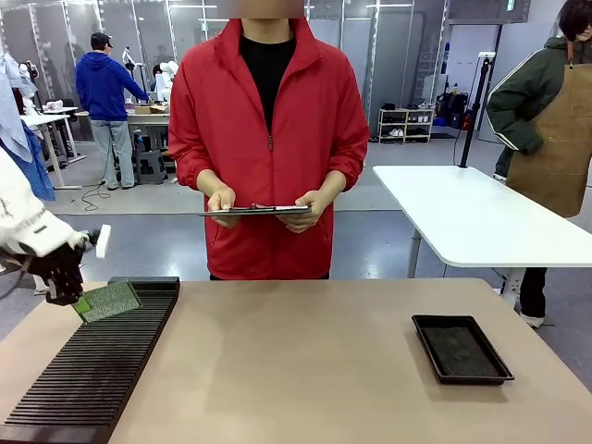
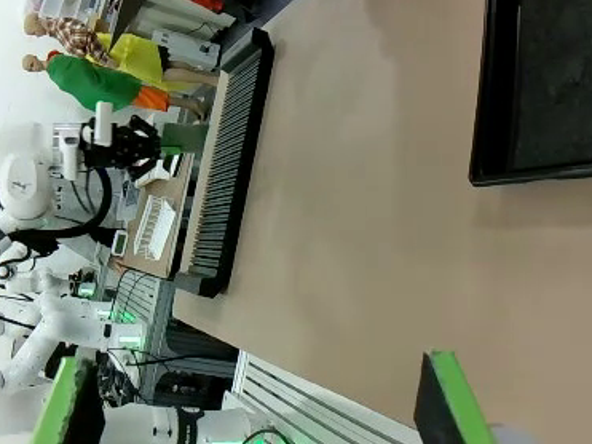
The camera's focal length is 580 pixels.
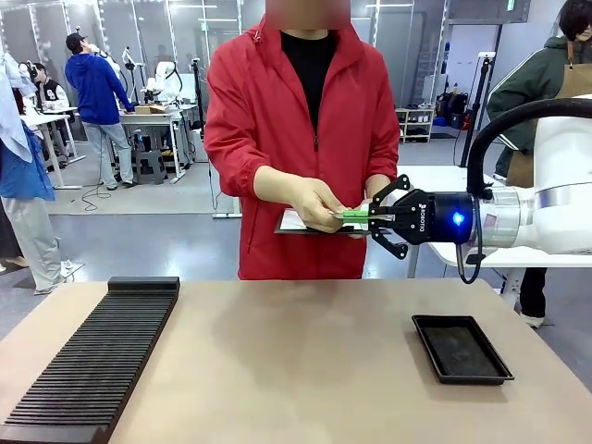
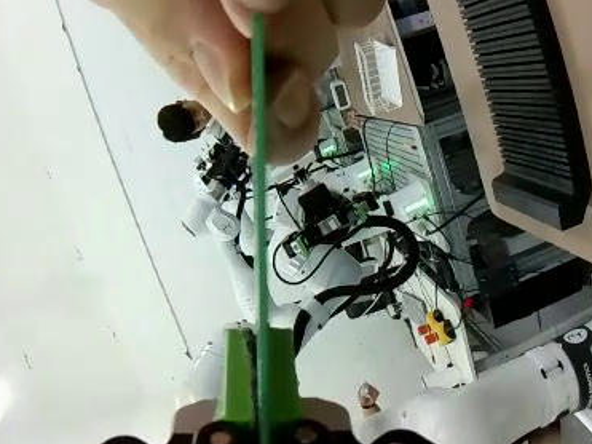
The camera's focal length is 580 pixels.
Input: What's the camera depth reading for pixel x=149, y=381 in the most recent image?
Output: I'd say 549.7 centimeters.
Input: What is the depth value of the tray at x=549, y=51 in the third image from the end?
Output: 40.0 centimeters.
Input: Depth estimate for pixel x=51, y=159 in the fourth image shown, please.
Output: Somewhere near 490.8 centimeters.
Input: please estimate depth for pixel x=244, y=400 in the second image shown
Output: 114.0 centimeters.
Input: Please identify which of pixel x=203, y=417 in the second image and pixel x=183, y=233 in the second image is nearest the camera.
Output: Pixel x=203, y=417 in the second image, by the look of it.
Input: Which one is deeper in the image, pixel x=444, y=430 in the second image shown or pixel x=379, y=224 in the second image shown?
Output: Pixel x=379, y=224 in the second image shown is deeper.
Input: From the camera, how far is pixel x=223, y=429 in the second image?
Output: That's 104.5 centimeters.
